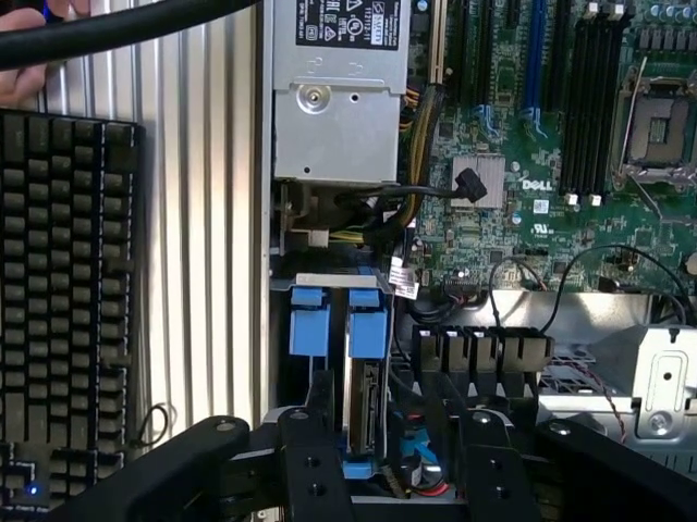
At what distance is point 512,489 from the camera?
79mm

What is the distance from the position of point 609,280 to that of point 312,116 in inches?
12.27

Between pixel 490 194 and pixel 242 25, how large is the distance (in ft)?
0.84

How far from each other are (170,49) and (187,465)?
0.38m

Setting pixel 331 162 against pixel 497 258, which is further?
pixel 497 258

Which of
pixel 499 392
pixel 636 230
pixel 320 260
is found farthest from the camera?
pixel 636 230

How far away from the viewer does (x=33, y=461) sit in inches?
15.43

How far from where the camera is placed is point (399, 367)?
1.125 ft

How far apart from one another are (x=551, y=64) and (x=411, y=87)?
119 millimetres

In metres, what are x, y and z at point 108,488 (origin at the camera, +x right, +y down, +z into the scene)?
(-0.044, 0.041, 0.077)

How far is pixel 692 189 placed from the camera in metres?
0.38

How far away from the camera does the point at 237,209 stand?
386 millimetres

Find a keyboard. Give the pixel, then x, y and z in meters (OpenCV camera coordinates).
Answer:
(64, 305), at (-0.241, 0.033, 0.360)

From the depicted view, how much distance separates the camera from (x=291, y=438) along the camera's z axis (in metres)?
0.09

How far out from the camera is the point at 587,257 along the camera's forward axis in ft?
1.26

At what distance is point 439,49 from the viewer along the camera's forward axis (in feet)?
1.11

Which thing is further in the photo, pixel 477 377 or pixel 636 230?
pixel 636 230

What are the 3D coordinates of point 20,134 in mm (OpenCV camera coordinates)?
(-265, -106, 343)

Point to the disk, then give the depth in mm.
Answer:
(366, 406), 255 mm
